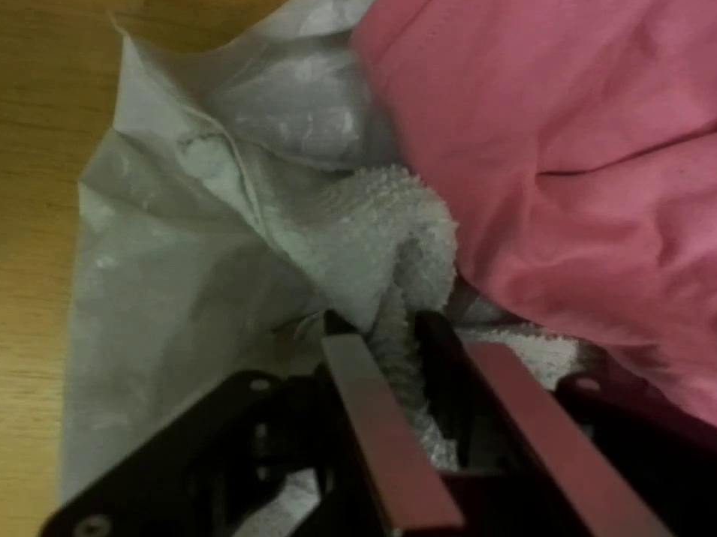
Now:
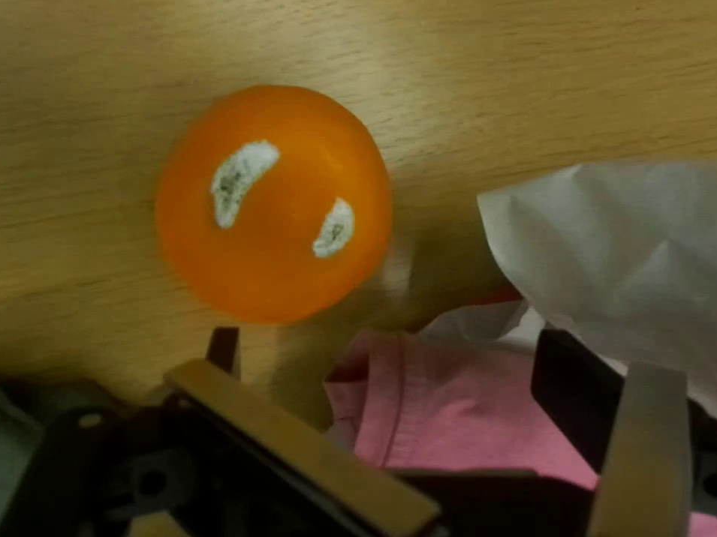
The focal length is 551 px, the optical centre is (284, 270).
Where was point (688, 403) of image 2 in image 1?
on the gripper
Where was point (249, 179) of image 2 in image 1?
out of view
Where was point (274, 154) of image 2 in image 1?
out of view
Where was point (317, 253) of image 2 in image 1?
out of view
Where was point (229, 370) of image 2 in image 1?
on the gripper
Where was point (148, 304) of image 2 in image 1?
out of view
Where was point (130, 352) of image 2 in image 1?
out of view
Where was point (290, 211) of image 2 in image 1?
out of view
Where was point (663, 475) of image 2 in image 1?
on the gripper
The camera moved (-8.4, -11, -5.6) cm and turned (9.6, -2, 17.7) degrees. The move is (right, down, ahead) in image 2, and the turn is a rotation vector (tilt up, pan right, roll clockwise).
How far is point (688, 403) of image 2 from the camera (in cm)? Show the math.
Match in image 1: it moves with the camera, so can't triangulate
Depth ≈ 11.3 cm
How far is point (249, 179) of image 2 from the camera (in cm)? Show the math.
Match in image 1: out of view, so can't triangulate
Depth ≈ 15.1 cm
